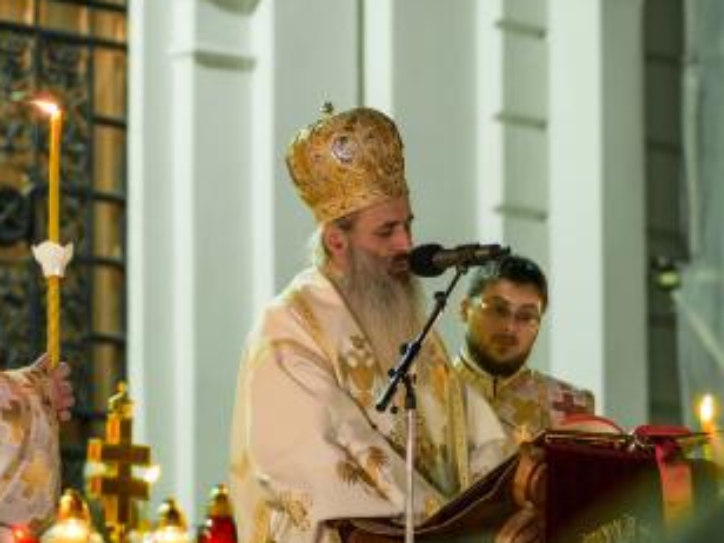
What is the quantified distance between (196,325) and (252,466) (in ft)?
14.6

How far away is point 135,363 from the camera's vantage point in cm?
1158

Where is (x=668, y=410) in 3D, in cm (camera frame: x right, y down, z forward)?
(155, 70, 1310)

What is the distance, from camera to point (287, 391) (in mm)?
7066

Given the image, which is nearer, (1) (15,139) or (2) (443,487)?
(2) (443,487)

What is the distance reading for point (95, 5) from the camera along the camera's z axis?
11872mm

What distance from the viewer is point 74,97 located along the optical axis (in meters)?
11.8

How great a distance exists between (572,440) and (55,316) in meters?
1.45

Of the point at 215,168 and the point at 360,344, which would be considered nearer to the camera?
the point at 360,344

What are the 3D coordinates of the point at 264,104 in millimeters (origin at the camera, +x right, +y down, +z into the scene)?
(-445, -761, 11799)

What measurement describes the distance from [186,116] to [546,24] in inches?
81.6

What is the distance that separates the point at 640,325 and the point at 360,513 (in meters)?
6.01

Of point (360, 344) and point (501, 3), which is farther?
point (501, 3)

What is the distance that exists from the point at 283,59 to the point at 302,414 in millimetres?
4990

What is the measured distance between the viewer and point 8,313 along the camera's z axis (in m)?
11.3

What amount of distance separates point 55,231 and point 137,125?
4.81 m

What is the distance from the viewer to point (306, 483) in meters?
6.86

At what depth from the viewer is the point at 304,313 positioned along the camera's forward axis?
24.0 ft

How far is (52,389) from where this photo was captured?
22.2ft

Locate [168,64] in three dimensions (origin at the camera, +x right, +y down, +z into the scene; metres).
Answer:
(-0.89, -0.95, 11.85)

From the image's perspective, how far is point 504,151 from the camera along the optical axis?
12.4 m
